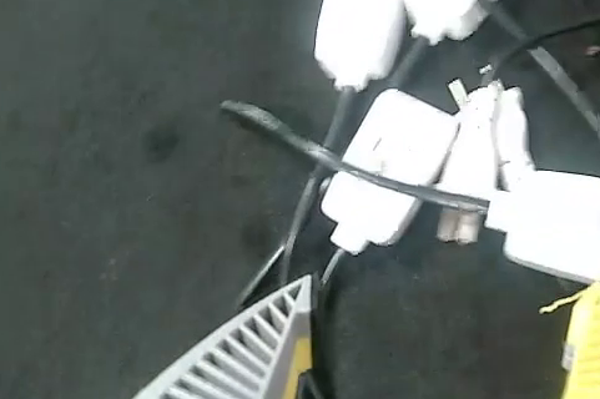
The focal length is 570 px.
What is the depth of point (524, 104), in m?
0.21
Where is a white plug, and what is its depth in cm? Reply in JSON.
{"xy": [362, 16], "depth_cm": 22.1}
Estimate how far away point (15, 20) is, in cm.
30.7
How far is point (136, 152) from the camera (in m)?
0.26
